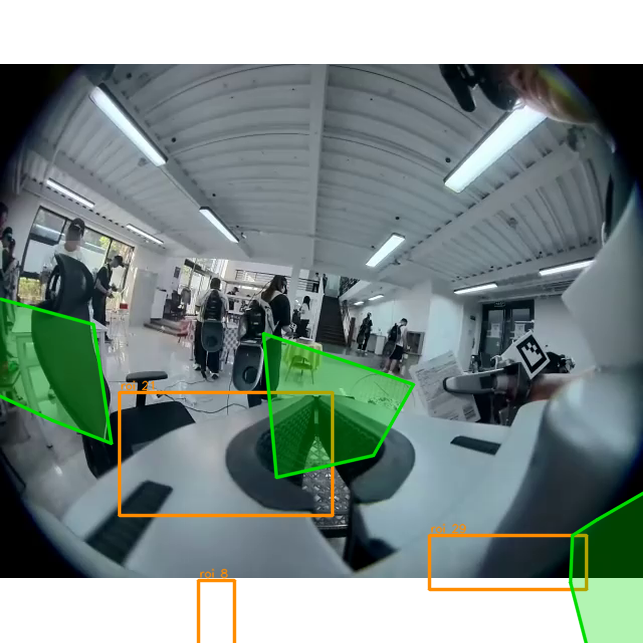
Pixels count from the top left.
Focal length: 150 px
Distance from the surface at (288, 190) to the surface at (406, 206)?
1.63 m
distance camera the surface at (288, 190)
1.71 m
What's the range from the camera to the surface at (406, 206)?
1.59 m
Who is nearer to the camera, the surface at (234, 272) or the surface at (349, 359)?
the surface at (349, 359)
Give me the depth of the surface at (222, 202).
1.93 m
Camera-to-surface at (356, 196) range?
1.68 m
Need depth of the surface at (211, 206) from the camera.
2.02 m
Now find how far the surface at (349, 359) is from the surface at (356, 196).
3.89 m
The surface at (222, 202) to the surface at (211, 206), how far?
0.32 m
